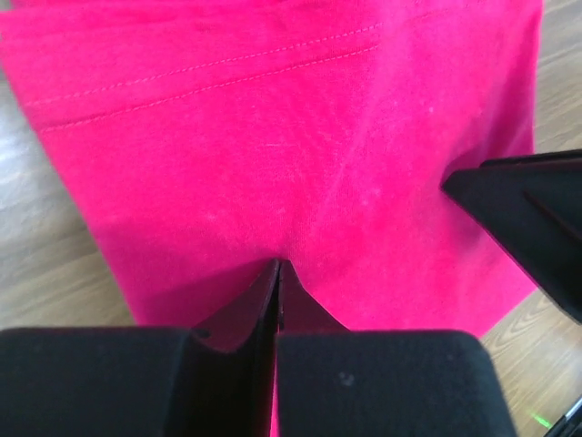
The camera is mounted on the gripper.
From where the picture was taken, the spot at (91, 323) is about 12.2 cm away.
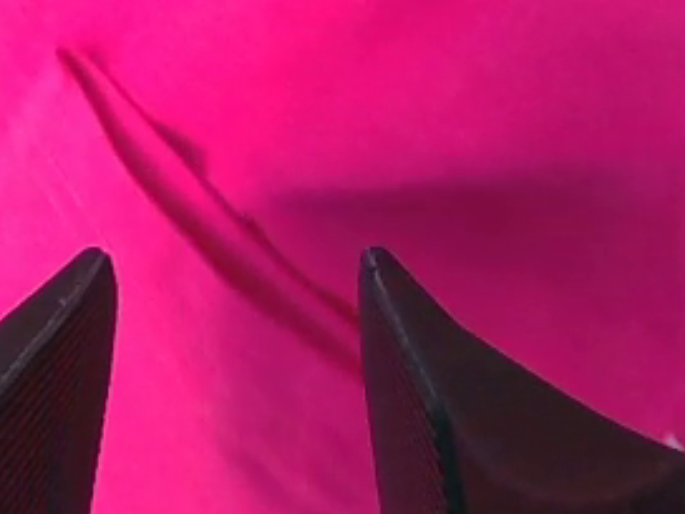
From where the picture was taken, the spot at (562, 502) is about 4.7 cm away.
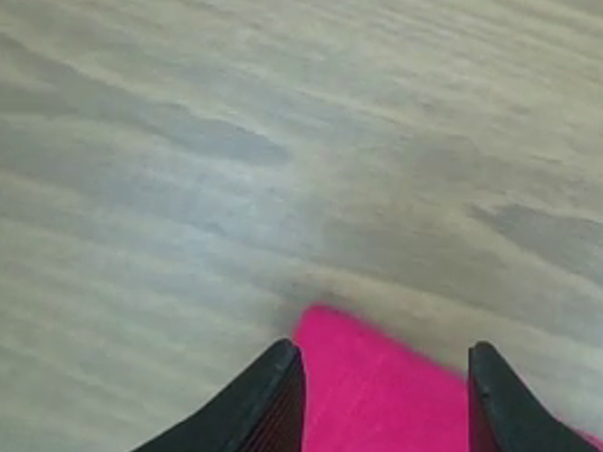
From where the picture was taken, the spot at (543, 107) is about 22.8 cm away.
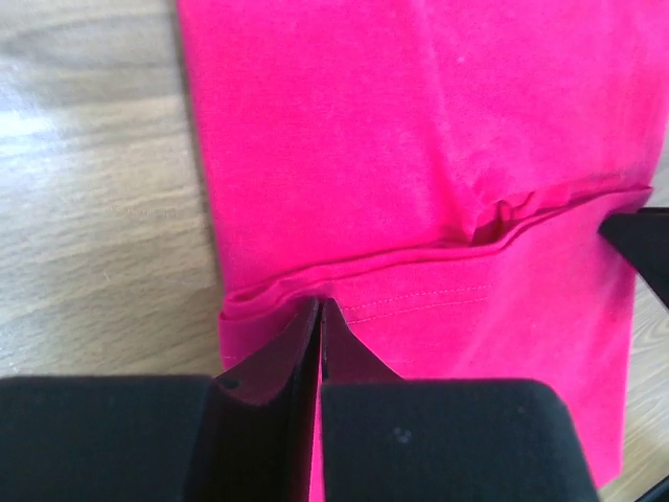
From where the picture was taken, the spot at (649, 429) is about 33.4 cm away.
